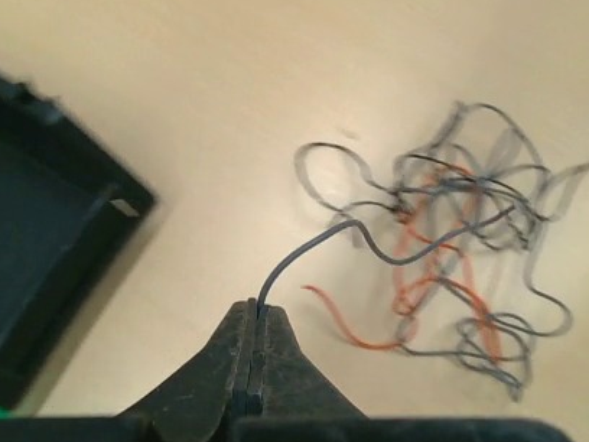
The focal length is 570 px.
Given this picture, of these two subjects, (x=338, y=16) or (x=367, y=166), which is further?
(x=338, y=16)

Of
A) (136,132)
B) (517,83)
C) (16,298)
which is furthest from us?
(517,83)

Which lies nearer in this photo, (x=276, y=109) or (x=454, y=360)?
(x=454, y=360)

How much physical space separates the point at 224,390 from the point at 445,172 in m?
0.26

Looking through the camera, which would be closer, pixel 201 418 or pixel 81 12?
pixel 201 418

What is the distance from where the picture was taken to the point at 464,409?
0.29 m

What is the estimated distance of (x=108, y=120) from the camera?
1.050ft

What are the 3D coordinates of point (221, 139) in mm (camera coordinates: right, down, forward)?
(-41, -46, 322)

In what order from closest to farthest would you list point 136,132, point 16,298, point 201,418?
point 201,418 → point 16,298 → point 136,132

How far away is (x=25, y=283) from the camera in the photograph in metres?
0.28

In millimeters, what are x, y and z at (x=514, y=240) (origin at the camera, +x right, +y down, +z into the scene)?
(123, 11, 318)

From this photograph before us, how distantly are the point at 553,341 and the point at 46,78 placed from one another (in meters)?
0.32

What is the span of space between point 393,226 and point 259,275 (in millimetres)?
79

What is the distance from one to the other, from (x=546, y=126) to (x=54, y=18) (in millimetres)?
299

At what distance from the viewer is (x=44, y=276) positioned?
0.25 m

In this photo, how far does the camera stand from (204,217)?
308mm

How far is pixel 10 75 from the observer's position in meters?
0.32

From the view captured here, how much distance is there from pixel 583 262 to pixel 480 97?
11.2 cm

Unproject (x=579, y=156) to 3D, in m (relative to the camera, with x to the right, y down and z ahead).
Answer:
(0.167, -0.037, 0.336)

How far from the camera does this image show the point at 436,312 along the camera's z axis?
30.2 cm

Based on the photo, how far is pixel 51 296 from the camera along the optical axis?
24.9 centimetres

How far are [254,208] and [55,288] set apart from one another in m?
0.11

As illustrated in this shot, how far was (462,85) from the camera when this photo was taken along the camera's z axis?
1.128ft
